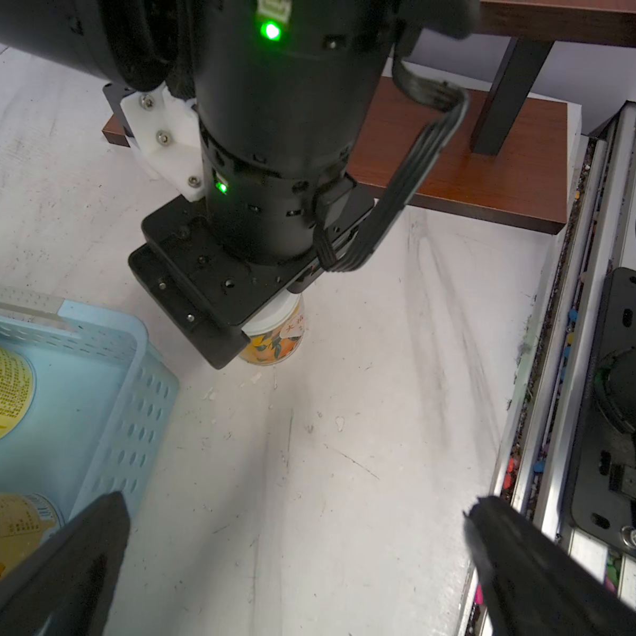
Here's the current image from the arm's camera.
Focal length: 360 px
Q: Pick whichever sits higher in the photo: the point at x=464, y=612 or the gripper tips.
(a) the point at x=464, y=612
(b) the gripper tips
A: b
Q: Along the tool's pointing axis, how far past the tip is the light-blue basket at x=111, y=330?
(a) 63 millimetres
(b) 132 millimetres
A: b
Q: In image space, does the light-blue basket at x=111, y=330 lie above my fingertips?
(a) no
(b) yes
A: b
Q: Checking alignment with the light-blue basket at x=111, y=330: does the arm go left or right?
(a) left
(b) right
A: a
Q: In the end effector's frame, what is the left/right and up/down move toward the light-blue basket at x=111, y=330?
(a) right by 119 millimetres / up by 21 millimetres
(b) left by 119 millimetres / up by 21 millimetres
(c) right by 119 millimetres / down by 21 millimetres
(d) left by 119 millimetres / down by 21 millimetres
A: d
